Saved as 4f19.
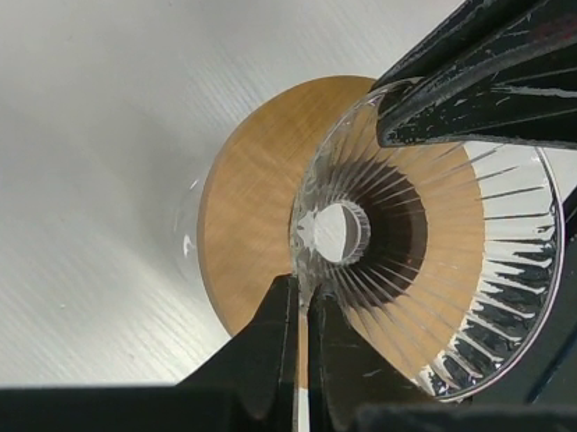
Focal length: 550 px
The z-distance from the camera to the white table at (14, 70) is 28cm.
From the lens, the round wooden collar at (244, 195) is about 18cm away.
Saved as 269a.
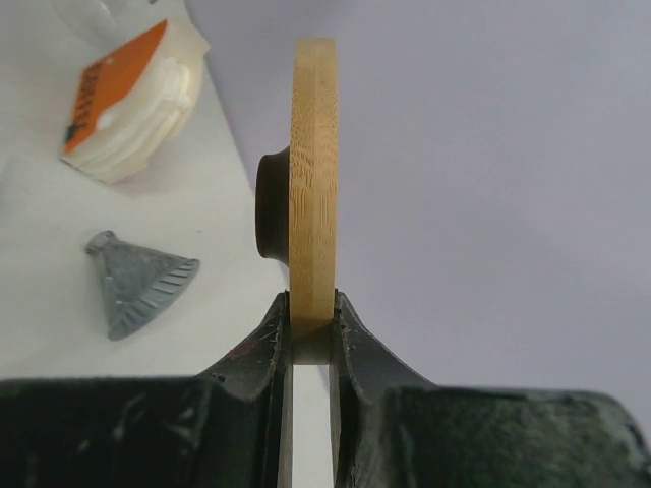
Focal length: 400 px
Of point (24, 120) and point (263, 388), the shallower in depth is point (263, 388).
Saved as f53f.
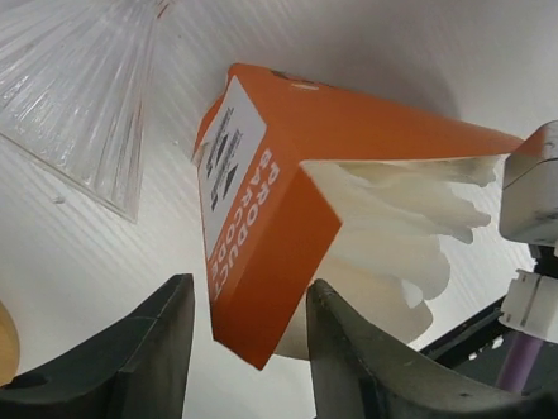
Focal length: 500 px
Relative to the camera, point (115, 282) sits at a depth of 25cm.
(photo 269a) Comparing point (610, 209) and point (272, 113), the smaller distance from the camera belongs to point (610, 209).
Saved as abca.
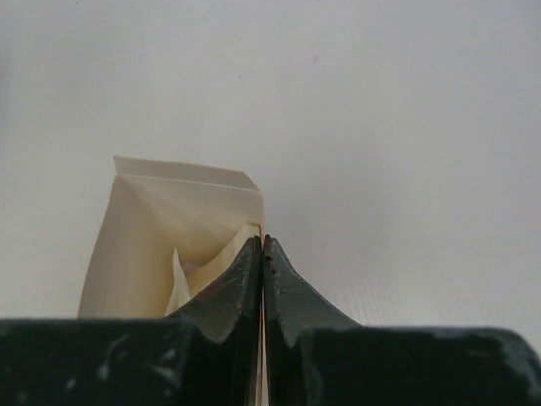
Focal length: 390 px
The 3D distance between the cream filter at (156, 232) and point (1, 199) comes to 14cm.
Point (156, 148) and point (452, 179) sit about 21cm from each other.
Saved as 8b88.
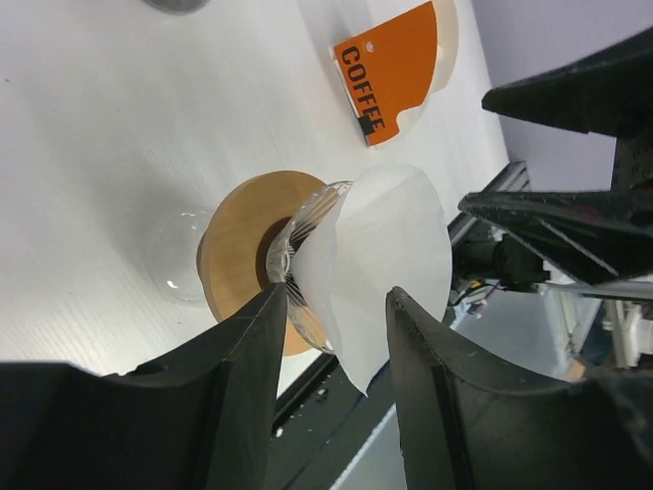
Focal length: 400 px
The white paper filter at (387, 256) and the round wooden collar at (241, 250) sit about 9cm from each other.
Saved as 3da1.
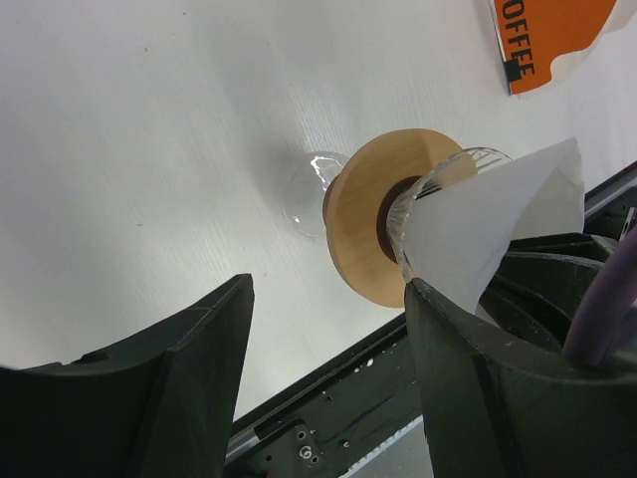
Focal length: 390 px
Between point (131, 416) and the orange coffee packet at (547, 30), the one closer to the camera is point (131, 416).
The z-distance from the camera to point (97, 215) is 30cm.
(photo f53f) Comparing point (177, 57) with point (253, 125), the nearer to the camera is point (253, 125).
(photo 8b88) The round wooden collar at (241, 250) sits 23cm from the camera.
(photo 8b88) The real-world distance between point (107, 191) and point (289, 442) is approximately 31cm.
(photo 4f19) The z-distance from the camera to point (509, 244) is 19cm.
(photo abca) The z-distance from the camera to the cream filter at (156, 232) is 22cm.
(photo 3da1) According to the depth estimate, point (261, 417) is 41cm from the camera.
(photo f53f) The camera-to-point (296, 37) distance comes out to 22cm.
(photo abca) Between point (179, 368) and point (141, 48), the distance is 32cm.
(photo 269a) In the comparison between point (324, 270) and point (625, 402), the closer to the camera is point (324, 270).
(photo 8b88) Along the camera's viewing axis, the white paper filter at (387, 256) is 19cm out.
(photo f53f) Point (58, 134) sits 22cm from the camera.
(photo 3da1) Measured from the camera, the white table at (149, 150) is 31cm away.
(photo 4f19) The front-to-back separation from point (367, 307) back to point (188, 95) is 12cm.
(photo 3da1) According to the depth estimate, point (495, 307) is 16cm from the camera.
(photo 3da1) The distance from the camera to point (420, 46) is 39cm.
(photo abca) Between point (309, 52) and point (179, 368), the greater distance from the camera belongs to point (309, 52).
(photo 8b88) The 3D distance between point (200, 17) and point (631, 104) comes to 34cm.
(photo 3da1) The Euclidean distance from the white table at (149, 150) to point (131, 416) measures 29cm.
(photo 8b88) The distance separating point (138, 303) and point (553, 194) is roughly 31cm.
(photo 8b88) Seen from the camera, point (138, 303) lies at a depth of 33cm.
